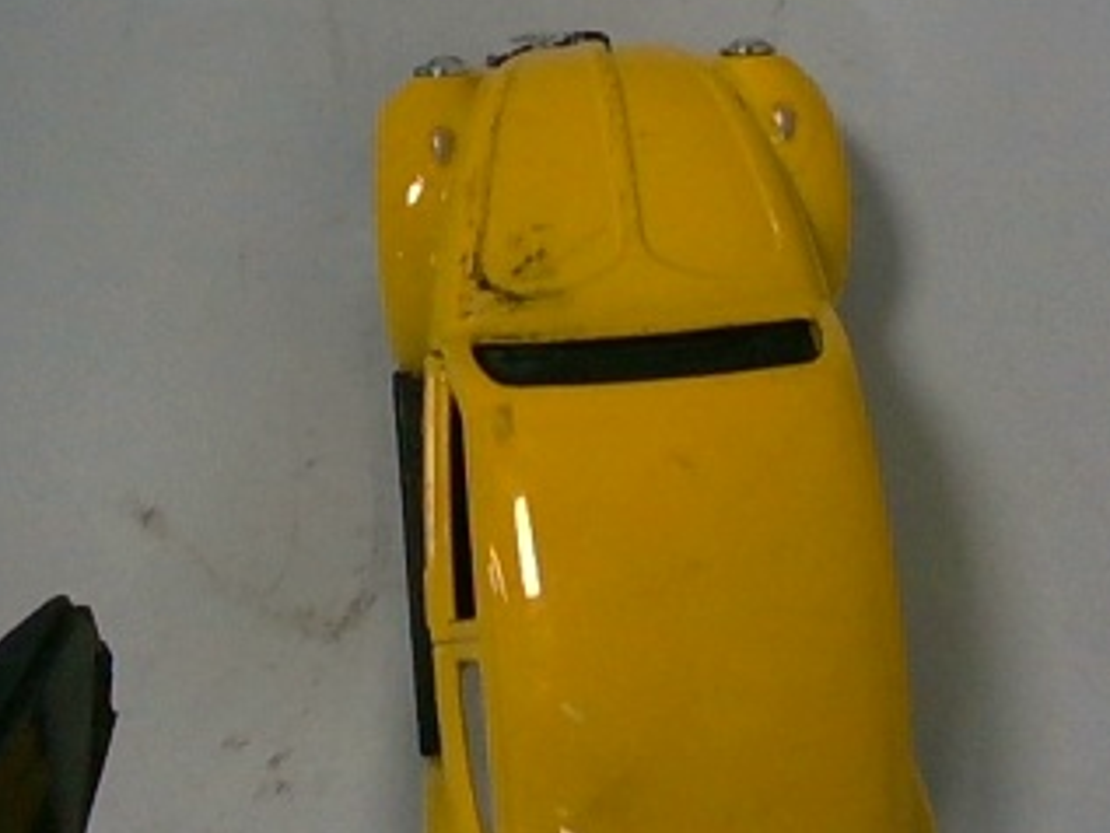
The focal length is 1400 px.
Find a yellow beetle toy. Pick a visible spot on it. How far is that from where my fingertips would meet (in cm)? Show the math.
Where the fingertips would meet: at (601, 610), depth ≈ 10.0 cm
Yellow beetle toy: at (649, 600), depth ≈ 11.1 cm
Forward = object depth − fingertip depth = 11.1 − 10.0 = 1.1 cm
Right of the fingertips ≈ 0.5 cm
Down from the fingertips ≈ 0.2 cm
Straight-line distance = √(forward² + right² + down²) = √(1.1² + 0.5² + 0.2²) = 1.2 cm
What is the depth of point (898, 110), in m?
0.159
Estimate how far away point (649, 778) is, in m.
0.109
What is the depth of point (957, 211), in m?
0.156
